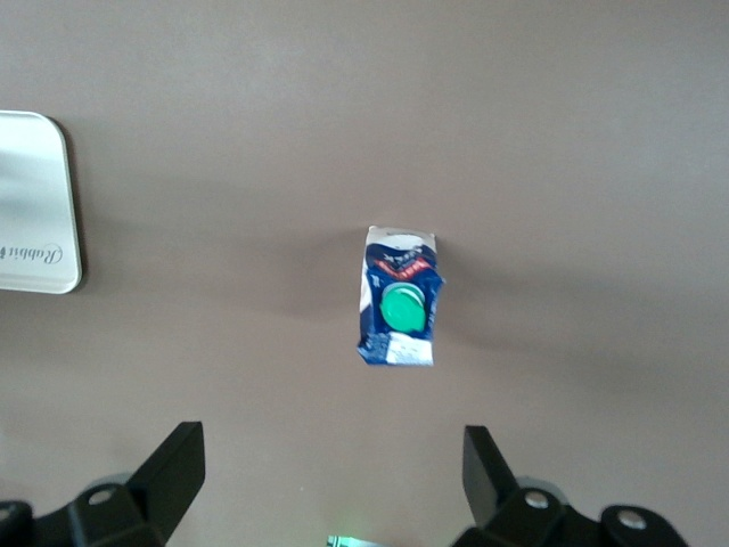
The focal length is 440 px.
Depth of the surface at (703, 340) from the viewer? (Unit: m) 0.514 metres.
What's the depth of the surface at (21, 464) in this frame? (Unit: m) 0.673 metres.
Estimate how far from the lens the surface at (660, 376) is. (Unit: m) 0.532 metres.
